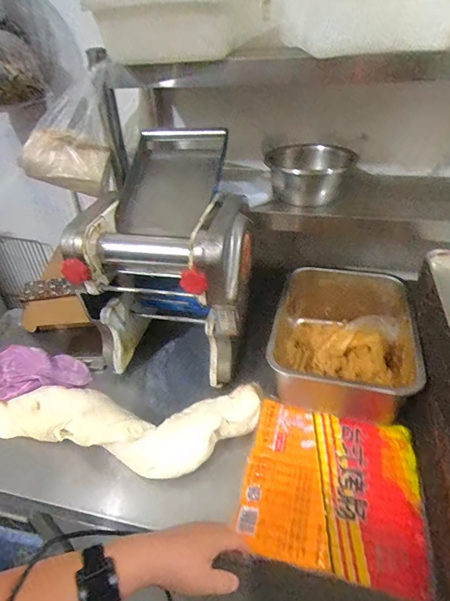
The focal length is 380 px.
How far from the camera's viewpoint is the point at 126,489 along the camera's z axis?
2.390 ft

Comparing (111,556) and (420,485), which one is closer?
(111,556)

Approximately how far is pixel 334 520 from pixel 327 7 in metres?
0.751

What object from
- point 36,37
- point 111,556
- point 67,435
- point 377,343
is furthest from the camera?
point 36,37

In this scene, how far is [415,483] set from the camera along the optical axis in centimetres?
59.8

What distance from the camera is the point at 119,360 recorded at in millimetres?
828

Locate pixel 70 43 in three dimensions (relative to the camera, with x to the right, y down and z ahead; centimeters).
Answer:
(-43.9, -72.8, 107.6)

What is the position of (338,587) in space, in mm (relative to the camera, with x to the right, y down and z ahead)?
(323, 818, 1085)

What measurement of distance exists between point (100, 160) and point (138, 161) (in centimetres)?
7.8

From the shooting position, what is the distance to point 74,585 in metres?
0.363

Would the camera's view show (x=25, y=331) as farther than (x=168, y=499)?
Yes

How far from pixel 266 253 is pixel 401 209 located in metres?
0.383

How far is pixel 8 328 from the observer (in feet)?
4.569

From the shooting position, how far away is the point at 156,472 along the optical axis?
65.0 centimetres

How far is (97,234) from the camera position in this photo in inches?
26.61

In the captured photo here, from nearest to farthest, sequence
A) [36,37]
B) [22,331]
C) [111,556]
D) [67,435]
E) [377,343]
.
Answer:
[111,556]
[67,435]
[377,343]
[22,331]
[36,37]

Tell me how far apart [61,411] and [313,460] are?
46.8 cm

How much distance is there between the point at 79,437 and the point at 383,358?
0.615m

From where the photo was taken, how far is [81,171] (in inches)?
30.56

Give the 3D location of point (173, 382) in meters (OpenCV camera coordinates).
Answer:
(-0.111, 0.176, 0.819)

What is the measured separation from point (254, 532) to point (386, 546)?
181mm

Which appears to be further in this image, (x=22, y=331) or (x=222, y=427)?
(x=22, y=331)

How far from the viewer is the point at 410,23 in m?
0.584
